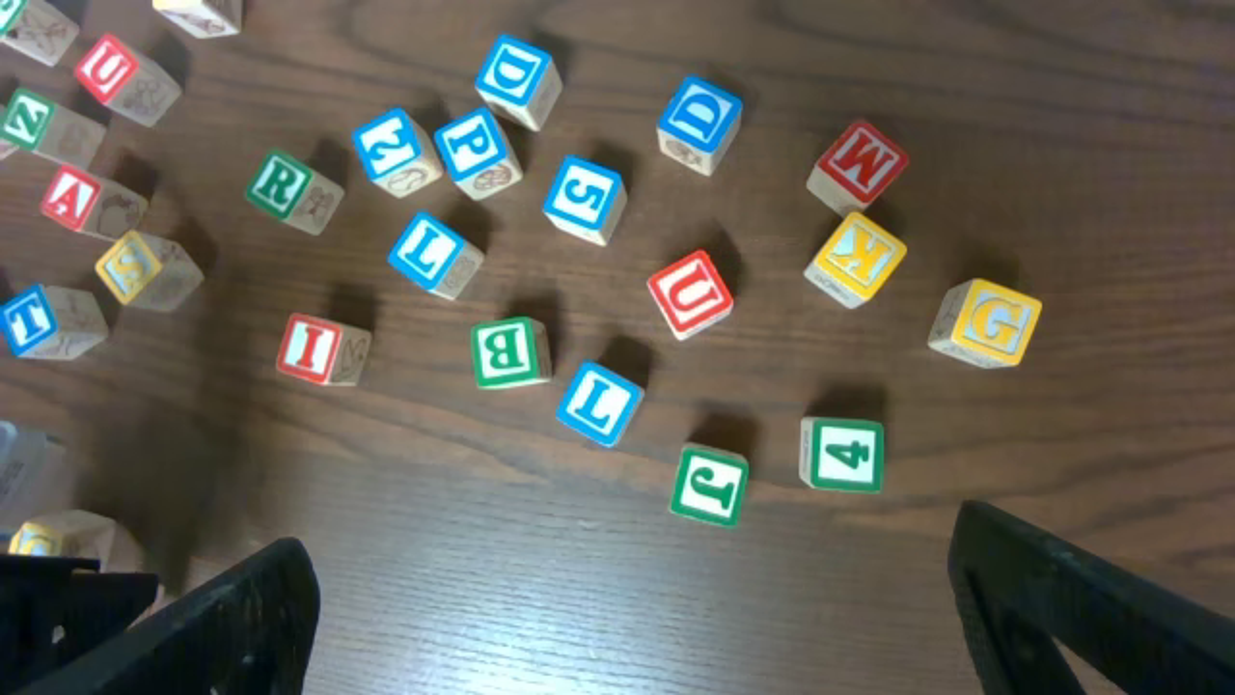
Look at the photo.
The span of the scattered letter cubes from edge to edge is three centimetres.
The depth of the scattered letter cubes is twenty-nine centimetres.
